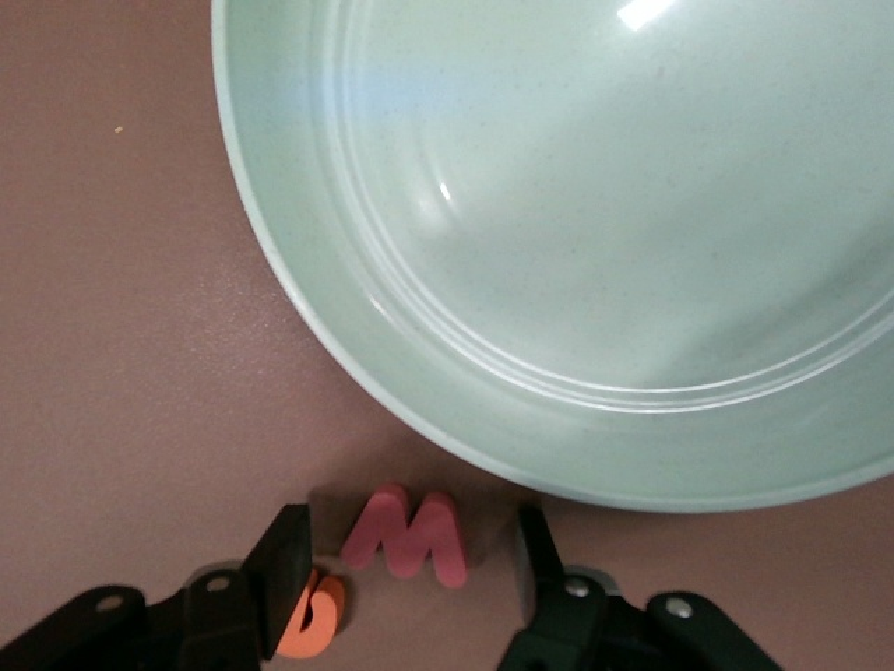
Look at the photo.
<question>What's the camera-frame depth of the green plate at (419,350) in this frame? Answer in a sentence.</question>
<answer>Its depth is about 13.1 cm.</answer>
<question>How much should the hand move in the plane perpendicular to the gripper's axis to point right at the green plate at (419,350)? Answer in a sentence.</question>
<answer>0.3 cm right and 6.0 cm up should do it.</answer>
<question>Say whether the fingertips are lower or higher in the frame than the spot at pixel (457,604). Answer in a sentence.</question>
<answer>The fingertips are higher in the frame.</answer>
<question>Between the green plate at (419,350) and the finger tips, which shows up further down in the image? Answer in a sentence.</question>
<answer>In the image, the finger tips appear further down.</answer>
